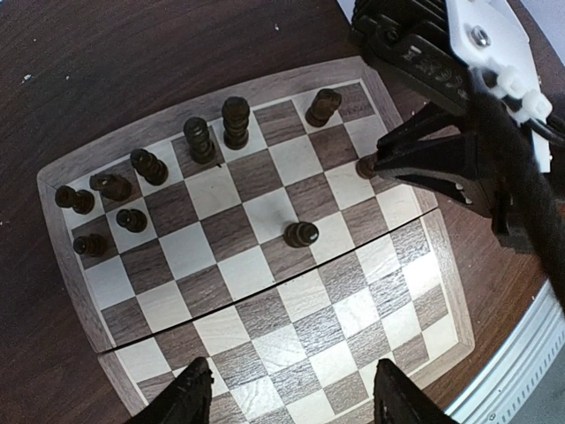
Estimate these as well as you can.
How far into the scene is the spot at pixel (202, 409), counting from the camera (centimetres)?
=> Roughly 8.2 centimetres
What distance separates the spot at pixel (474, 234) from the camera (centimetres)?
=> Roughly 26.0 centimetres
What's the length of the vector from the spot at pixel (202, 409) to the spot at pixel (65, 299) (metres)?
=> Roughly 0.185 metres
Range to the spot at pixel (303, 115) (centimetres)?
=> Roughly 20.8 centimetres
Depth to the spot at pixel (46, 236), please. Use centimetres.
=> Roughly 18.7 centimetres
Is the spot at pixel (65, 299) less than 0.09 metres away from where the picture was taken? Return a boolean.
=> False
